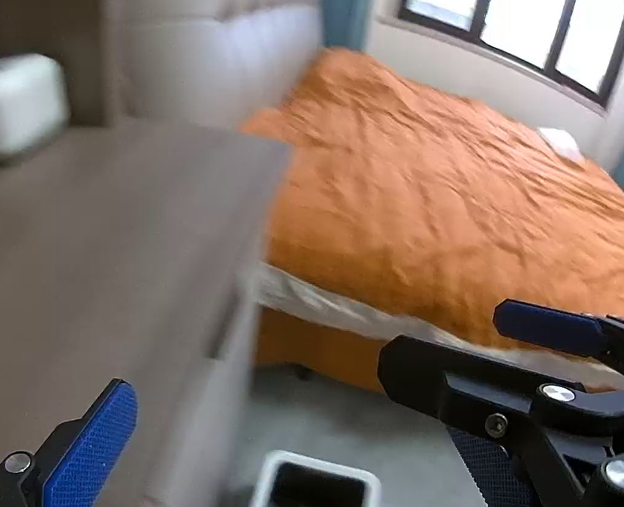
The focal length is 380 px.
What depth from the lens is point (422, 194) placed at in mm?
932

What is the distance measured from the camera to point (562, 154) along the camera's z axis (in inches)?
65.41

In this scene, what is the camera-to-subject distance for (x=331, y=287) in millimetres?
715

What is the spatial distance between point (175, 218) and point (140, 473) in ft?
0.59

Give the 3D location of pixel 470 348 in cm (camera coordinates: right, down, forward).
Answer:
(32.5, 18.7, 70.4)

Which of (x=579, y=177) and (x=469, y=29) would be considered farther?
(x=469, y=29)

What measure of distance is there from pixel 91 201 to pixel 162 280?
11.1 centimetres

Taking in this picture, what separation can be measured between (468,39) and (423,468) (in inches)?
94.78

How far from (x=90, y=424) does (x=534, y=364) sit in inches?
34.99

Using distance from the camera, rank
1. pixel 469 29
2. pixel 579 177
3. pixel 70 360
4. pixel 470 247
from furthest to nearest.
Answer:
pixel 469 29
pixel 579 177
pixel 470 247
pixel 70 360

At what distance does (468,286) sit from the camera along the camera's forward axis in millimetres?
720

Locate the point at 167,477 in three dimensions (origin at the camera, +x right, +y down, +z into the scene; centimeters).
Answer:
(-6.4, 10.0, 13.8)

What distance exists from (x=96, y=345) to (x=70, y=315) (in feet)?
0.10

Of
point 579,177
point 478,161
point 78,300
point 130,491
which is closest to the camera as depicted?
point 130,491

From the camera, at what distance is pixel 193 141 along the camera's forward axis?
14.09 inches

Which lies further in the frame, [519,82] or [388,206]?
[519,82]

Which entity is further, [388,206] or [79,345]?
[388,206]

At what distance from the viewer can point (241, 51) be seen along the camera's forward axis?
0.77m

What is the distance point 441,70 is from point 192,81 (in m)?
2.02

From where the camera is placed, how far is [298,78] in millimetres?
1396

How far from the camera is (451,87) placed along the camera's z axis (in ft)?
7.07

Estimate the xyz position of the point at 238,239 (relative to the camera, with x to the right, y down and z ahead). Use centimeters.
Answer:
(-5.0, -1.0, 25.5)

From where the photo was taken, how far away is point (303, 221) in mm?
741
